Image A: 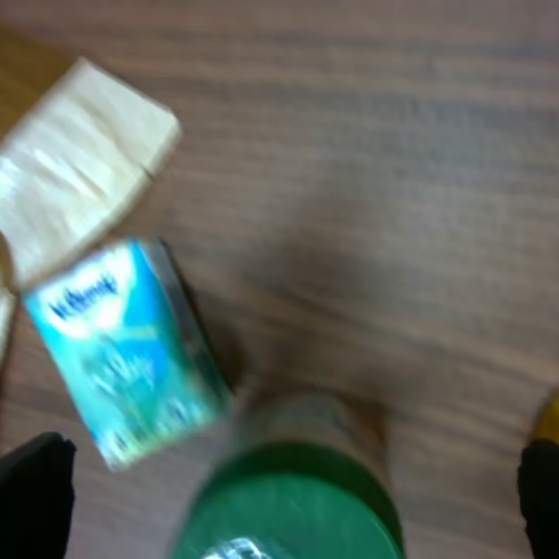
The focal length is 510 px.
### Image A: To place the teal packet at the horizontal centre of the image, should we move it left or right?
right

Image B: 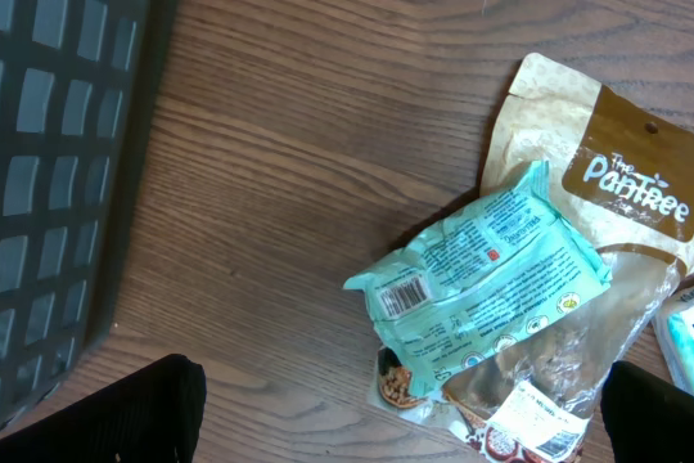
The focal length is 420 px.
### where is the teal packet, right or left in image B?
right

